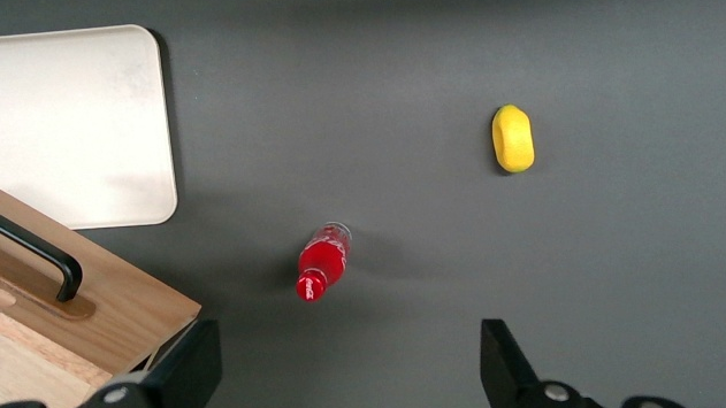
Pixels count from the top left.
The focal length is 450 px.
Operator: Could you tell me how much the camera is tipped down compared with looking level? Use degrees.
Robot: 80
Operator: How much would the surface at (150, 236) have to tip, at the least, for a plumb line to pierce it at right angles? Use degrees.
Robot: 0
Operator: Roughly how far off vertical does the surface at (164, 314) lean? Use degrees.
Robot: 1
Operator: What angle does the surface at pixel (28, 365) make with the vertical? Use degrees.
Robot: 63
